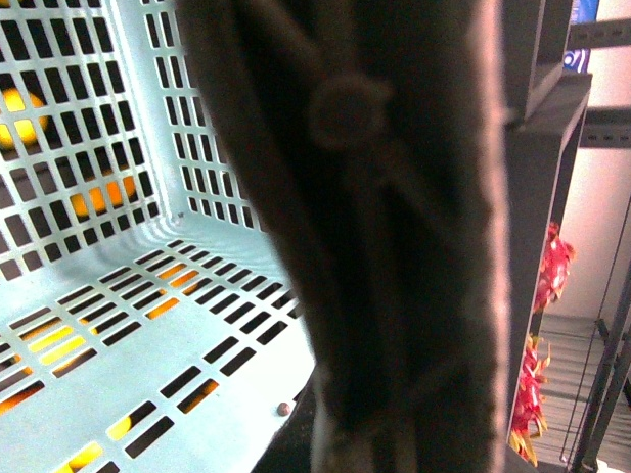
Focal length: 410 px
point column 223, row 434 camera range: 19.4 centimeters
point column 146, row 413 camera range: 20.5 centimeters
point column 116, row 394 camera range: 21.3 centimeters
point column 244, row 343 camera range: 24.1 centimeters
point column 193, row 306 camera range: 26.8 centimeters
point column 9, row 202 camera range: 25.3 centimeters
